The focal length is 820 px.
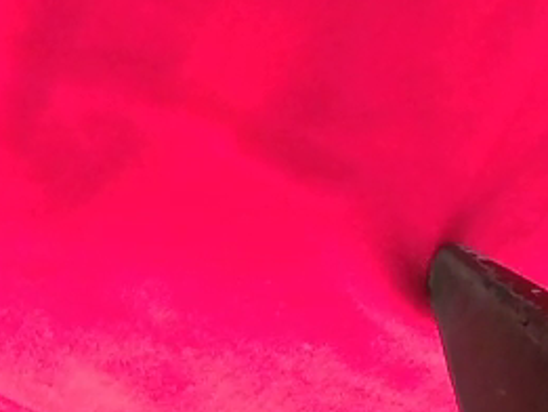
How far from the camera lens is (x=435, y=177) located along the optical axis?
5.58 inches

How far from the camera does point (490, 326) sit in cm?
12.8

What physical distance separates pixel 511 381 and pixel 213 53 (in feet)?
0.215

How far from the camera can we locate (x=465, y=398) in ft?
0.459

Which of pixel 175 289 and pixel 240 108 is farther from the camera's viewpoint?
pixel 175 289

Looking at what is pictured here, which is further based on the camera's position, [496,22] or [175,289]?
[175,289]

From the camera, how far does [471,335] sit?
0.137m

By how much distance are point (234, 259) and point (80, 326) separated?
0.034 metres

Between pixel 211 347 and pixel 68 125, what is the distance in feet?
0.175

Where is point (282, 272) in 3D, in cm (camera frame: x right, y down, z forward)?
(0.1, 1.2, 15.2)

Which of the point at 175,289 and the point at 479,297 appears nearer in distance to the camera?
the point at 479,297

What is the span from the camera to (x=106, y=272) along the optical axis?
0.152 meters

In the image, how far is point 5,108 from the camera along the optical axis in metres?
0.134

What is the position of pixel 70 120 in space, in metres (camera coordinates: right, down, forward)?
(-0.034, -0.014, 0.135)

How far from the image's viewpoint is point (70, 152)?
0.138 meters

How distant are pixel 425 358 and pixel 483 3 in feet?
0.232

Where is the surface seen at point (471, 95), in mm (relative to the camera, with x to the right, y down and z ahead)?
(31, -18, 134)

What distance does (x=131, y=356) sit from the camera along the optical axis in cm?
16.2

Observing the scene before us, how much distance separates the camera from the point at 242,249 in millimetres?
149

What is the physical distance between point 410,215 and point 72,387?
0.078 m

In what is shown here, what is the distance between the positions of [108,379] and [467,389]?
7.1cm
